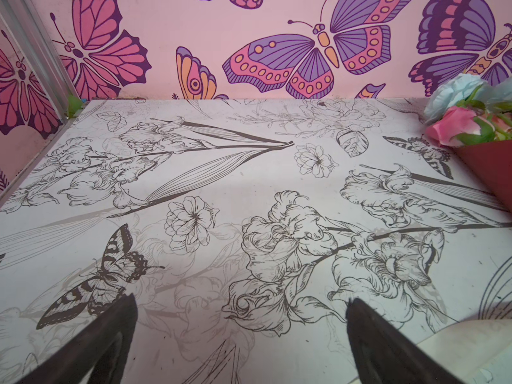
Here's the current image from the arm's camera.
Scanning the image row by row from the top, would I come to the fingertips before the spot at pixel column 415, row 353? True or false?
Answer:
True.
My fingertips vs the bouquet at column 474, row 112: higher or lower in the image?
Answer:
The fingertips are lower in the image.
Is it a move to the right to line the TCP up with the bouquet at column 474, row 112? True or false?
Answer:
True
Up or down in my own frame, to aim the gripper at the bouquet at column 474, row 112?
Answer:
Move the gripper up.
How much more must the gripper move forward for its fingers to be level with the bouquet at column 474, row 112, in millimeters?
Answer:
I'd say 224 mm.
